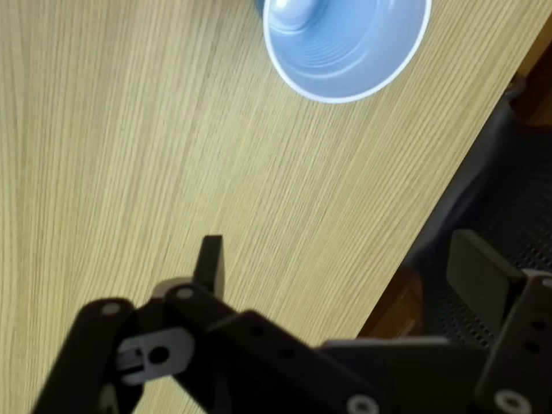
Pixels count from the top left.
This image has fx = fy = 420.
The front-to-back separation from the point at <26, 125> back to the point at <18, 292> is 8.9 cm.
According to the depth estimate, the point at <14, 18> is 29.0 cm from the camera.
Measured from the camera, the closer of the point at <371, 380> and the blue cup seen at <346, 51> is the point at <371, 380>.
